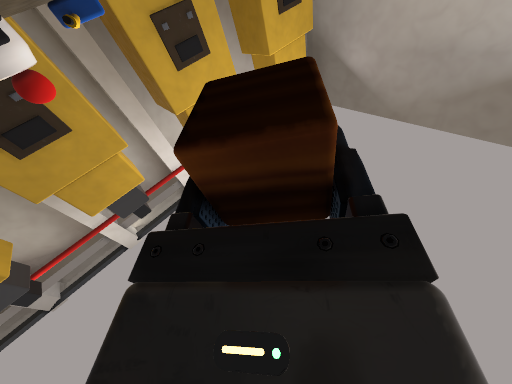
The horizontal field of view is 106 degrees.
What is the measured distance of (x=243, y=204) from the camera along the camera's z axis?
9.5cm

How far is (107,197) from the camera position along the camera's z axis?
95.07 inches

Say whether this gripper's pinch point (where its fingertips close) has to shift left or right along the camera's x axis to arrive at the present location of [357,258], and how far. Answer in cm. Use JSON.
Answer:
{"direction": "right", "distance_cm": 1.8}

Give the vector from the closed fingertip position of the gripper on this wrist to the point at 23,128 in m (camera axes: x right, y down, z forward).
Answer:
(-1.974, -0.514, 1.521)

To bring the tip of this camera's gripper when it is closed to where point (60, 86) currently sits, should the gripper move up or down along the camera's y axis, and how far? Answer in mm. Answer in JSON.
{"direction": "up", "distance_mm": 896}

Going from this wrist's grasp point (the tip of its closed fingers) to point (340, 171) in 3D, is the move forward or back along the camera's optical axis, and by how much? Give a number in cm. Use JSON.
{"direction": "back", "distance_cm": 4.4}

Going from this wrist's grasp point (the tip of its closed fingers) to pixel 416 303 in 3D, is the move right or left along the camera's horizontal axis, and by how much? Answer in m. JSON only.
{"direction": "right", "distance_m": 0.027}

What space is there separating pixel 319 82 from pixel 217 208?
0.071 meters

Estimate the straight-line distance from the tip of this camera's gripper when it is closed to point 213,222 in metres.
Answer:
0.056

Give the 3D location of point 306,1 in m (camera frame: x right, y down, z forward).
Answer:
(0.752, -2.837, 2.910)

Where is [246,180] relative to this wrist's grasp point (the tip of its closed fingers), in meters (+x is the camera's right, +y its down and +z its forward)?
(-0.015, 0.017, -0.048)

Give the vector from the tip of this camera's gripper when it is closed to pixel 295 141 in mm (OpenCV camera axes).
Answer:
(2, 5, -65)

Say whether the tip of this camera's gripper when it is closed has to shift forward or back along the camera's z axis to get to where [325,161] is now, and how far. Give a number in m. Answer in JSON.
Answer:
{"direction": "back", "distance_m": 0.058}

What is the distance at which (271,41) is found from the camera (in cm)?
283.9

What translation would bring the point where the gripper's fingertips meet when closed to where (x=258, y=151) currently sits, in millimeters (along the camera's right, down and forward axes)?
(-10, 7, -60)

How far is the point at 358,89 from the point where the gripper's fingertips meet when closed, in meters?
6.061

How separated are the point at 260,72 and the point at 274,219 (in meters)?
0.074

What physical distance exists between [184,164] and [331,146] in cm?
5.5

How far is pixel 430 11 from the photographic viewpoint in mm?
3264

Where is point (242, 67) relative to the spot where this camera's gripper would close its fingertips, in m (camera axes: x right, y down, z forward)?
(-0.305, -2.694, 4.133)
